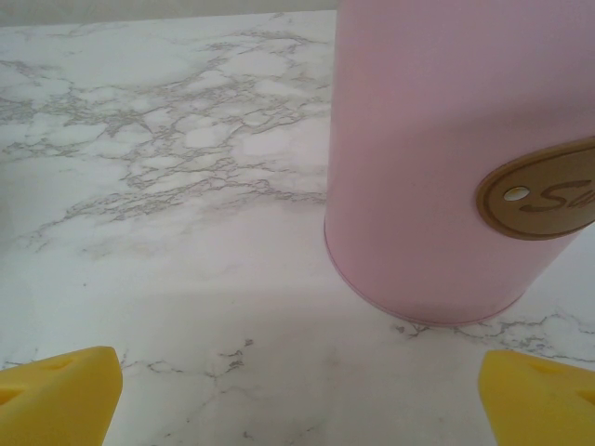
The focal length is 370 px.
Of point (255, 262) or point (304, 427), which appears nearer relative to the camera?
point (304, 427)

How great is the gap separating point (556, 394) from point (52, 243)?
0.732 feet

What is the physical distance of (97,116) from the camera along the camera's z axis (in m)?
0.268

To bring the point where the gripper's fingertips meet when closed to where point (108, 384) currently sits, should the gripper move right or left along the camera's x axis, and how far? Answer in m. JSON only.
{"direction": "left", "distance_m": 0.047}

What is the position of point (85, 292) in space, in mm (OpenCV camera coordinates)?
(-103, 32, 177)

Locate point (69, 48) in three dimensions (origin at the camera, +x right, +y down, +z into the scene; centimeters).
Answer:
(-21.3, -16.6, 33.9)

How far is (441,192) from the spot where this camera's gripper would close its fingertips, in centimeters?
6.2

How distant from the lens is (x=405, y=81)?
0.089m

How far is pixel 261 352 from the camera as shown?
0.156 meters

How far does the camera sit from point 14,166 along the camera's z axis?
23.7 cm

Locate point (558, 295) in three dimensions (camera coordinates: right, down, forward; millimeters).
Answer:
(121, 32, 167)

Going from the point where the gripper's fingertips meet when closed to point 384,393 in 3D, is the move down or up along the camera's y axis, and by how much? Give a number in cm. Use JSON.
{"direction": "down", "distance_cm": 3.0}

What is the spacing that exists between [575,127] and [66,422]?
0.123 m

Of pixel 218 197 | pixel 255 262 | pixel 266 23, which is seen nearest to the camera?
pixel 255 262

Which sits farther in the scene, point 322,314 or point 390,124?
point 322,314

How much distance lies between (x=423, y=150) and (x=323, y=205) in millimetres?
111

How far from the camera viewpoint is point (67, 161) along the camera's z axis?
0.239 metres

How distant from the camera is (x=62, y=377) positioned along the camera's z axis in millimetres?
74

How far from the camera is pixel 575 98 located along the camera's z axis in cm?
7.2

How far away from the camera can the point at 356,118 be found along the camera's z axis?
4.51 inches

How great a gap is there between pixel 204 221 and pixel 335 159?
0.299ft

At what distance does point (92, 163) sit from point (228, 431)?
0.618ft

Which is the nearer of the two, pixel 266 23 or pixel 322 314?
pixel 322 314

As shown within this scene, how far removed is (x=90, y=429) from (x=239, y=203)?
141 mm

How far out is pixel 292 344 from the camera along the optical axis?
15.8 centimetres

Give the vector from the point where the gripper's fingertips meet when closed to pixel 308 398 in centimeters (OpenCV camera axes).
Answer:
(0.4, 3.2, 5.1)

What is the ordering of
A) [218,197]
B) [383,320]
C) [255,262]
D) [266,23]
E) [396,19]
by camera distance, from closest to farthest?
[396,19]
[383,320]
[255,262]
[218,197]
[266,23]
